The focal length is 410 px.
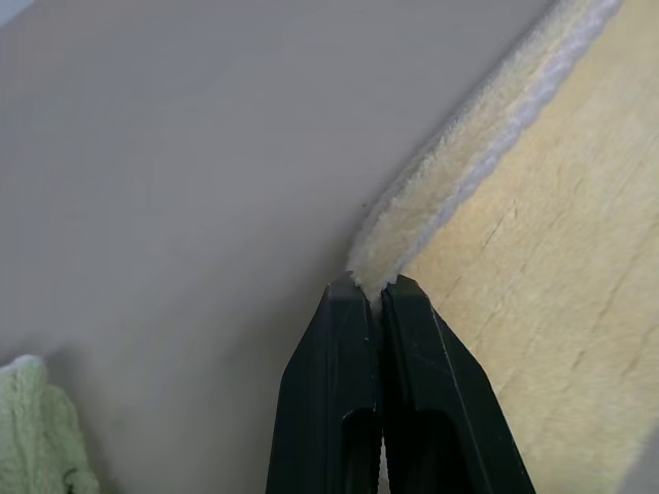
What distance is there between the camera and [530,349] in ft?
0.365

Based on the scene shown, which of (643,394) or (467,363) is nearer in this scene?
(467,363)

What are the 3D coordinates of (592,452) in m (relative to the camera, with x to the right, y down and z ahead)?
(0.066, 0.052, 0.101)

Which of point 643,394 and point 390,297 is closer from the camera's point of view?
point 390,297

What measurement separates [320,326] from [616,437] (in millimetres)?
88

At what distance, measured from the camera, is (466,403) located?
60 mm

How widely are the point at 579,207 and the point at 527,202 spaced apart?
0.017m

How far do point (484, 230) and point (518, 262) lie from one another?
0.014 m

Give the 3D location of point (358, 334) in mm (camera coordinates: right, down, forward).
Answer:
(5, 15, 69)

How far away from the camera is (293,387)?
2.46 inches

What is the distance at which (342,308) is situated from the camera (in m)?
0.074

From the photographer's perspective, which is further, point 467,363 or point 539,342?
point 539,342

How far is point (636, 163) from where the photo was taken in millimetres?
130

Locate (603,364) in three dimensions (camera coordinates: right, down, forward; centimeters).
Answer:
(7.5, 3.2, 10.9)

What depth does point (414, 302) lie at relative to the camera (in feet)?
0.252

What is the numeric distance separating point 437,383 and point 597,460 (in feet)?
0.233

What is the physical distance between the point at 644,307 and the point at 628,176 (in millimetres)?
43

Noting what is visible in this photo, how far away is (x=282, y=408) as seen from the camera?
6.0 centimetres

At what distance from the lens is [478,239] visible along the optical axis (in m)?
0.118

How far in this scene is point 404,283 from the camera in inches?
3.26

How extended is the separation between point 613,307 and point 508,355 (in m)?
0.035
